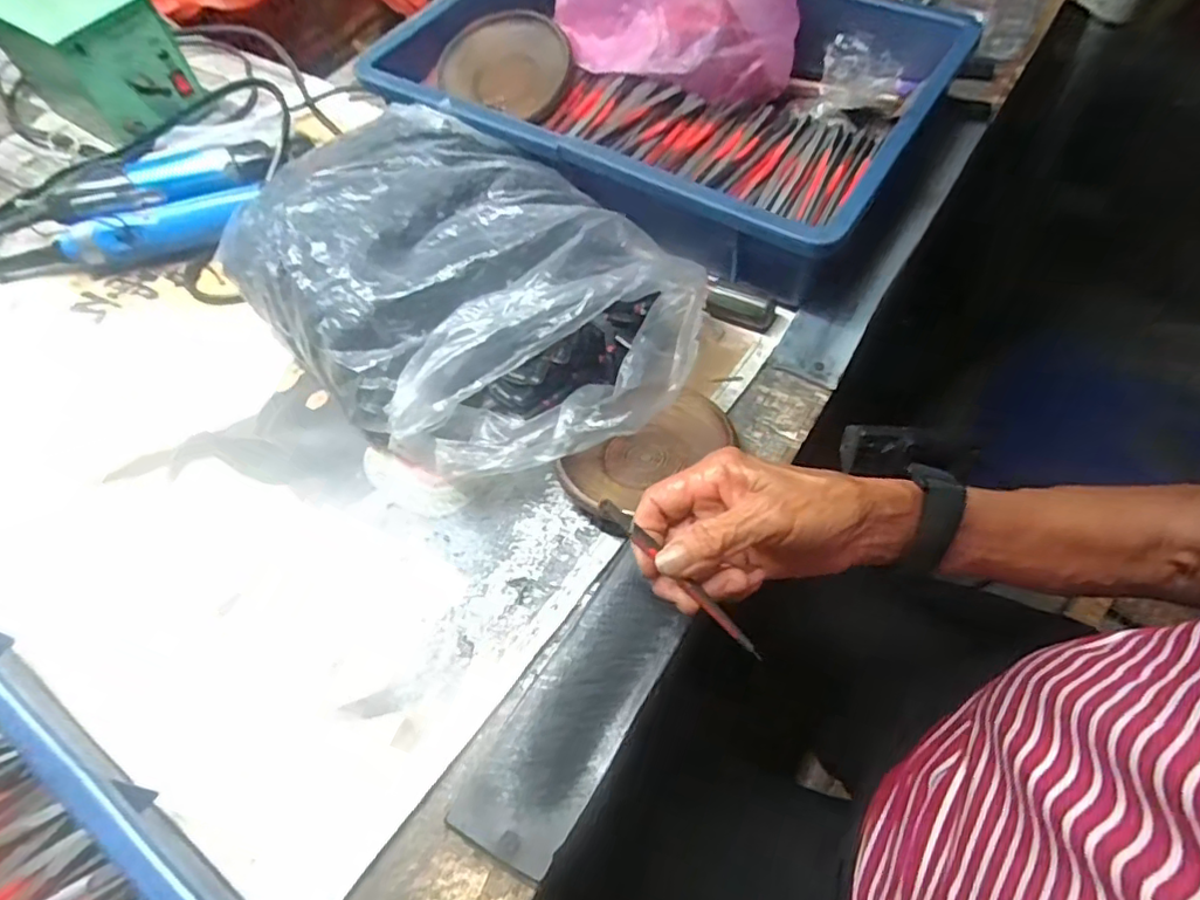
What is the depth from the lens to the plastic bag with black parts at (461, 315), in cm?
46.4
